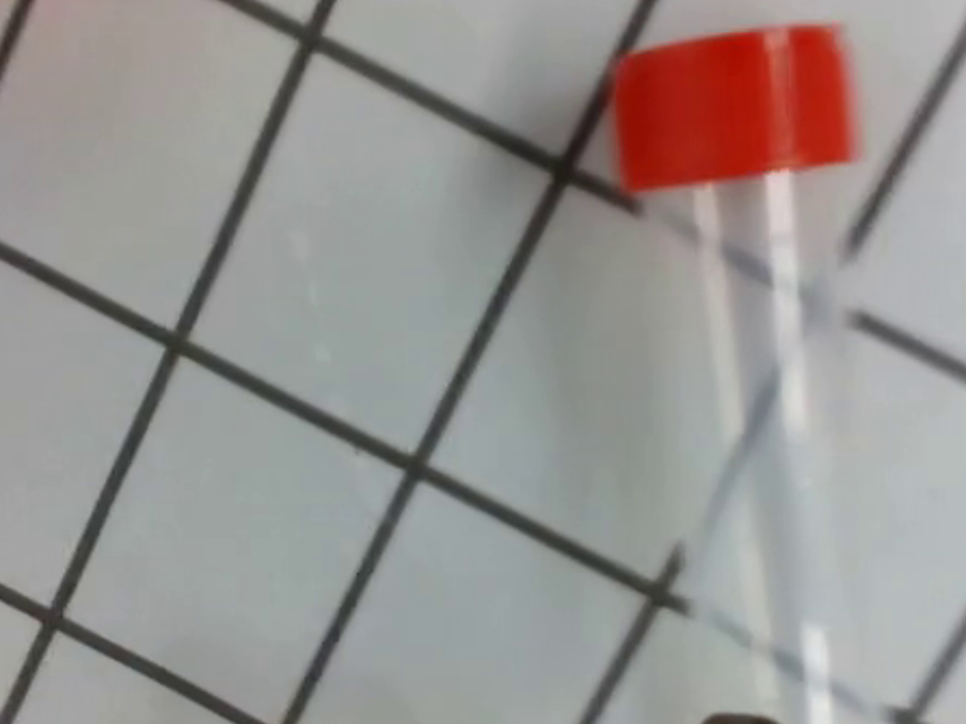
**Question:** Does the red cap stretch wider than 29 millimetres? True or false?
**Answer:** False.

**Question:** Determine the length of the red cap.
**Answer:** It's 31 millimetres long.

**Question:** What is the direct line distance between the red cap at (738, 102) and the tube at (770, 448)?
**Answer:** It's about 49 millimetres.

